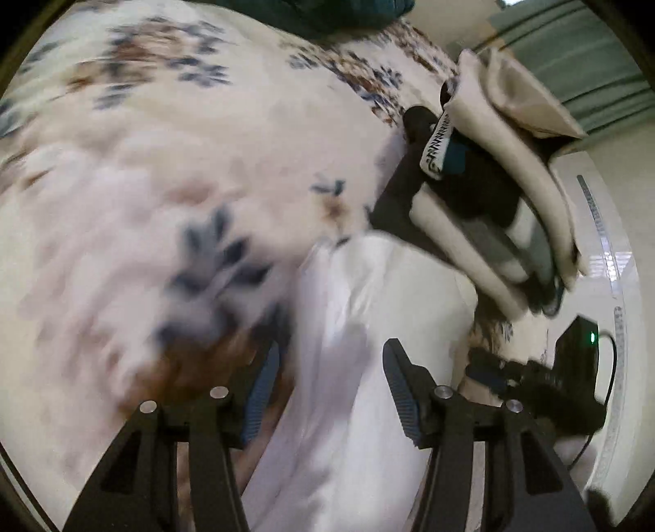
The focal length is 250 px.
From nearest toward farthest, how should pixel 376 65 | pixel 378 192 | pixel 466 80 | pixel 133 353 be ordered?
1. pixel 133 353
2. pixel 466 80
3. pixel 378 192
4. pixel 376 65

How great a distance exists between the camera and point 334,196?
9.47 inches

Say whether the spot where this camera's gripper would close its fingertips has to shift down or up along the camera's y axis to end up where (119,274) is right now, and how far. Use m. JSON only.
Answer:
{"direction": "up", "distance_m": 0.036}

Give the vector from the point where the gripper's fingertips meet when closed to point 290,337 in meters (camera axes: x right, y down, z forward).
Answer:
(-0.030, 0.011, 0.052)

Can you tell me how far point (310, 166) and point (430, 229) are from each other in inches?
5.57

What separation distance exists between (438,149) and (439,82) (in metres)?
0.76

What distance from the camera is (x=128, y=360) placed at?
0.12m

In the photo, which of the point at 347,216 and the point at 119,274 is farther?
the point at 347,216

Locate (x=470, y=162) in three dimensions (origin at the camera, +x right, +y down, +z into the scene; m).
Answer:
(0.125, -0.102, 0.183)

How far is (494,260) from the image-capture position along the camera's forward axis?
0.25 metres

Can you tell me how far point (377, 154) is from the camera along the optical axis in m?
0.30

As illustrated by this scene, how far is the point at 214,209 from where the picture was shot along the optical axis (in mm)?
169

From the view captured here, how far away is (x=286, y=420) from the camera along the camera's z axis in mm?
160

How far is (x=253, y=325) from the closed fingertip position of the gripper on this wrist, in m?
0.07

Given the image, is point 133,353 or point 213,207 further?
point 213,207

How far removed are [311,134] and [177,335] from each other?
9.37 inches

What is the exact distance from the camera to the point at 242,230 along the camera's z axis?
180 millimetres

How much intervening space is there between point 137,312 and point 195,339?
0.143 feet

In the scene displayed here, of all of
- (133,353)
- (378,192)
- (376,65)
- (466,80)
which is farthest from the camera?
(376,65)

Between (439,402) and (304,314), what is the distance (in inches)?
5.02

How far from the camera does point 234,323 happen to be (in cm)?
16.1

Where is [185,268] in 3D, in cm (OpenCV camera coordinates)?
(-9.8, -0.5, 14.9)

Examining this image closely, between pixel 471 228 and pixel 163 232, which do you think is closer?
pixel 163 232

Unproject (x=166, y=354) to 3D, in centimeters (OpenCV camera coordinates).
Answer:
(-10.5, 5.0, 13.0)

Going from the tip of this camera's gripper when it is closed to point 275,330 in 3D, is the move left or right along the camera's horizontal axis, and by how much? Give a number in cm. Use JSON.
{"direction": "left", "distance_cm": 4.0}

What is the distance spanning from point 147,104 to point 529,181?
0.36 metres

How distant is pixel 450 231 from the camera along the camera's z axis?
0.24 metres
